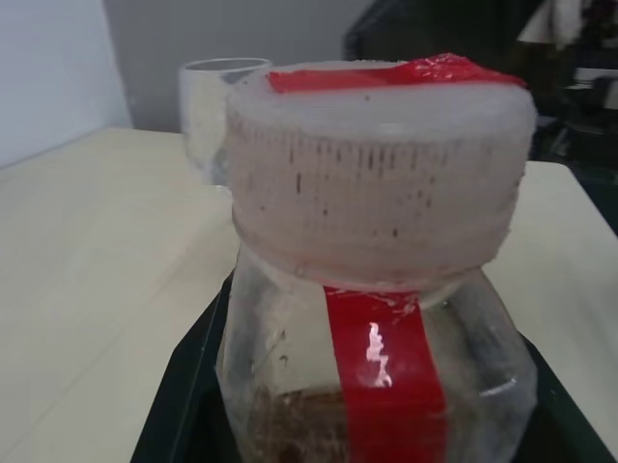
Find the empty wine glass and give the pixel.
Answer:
(206, 115)

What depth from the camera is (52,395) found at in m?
0.235

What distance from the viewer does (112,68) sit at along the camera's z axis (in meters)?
0.750

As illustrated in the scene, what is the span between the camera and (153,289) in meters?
0.319

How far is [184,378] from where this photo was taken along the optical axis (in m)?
0.063

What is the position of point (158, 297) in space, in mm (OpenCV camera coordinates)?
(-125, 53, 310)

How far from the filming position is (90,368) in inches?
9.91

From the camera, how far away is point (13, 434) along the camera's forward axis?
8.46 inches

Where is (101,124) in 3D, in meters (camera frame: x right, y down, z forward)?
(-0.412, -0.212, 0.742)

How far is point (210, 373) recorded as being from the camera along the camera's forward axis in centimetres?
6.4

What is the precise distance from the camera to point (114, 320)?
0.289 metres

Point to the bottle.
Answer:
[376,377]
